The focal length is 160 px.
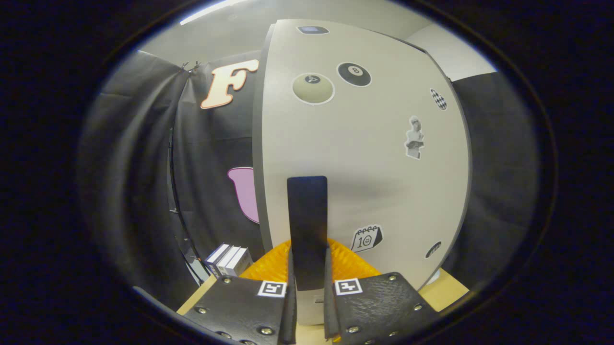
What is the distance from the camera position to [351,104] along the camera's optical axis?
147 mm

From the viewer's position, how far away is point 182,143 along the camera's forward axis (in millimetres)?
543

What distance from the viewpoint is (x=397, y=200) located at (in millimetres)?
170

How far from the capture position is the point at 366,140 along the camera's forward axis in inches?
6.07

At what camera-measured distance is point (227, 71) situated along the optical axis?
53.4cm

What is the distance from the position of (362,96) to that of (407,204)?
16.4 centimetres

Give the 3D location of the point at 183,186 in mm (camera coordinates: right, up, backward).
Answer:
(-592, -40, -560)

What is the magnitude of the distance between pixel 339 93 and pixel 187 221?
836 mm

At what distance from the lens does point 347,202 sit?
0.508 feet

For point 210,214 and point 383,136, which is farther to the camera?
point 210,214

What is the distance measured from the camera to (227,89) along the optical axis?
0.558 m

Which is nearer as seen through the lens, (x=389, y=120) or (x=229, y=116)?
(x=389, y=120)

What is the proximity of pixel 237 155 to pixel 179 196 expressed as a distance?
386mm

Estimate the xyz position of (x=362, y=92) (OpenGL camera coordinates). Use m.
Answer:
(0.060, 0.113, -0.147)

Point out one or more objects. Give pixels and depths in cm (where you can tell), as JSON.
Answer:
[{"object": "thin cable", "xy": [175, 201]}, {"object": "white cabinet door", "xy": [364, 158], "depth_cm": 15.6}, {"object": "wooden table", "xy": [448, 290]}]

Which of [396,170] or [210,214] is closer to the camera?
[396,170]

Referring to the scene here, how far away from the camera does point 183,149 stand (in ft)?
1.797
